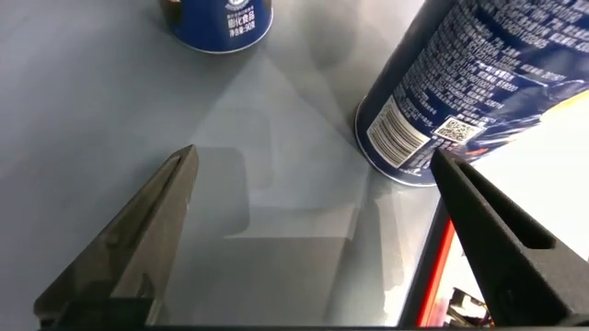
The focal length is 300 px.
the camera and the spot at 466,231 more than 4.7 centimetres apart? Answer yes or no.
Yes
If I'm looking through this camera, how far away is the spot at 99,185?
14.7 centimetres
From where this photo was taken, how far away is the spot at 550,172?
18.0 centimetres
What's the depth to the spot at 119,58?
17.5 centimetres
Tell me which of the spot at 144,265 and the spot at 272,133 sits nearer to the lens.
The spot at 144,265
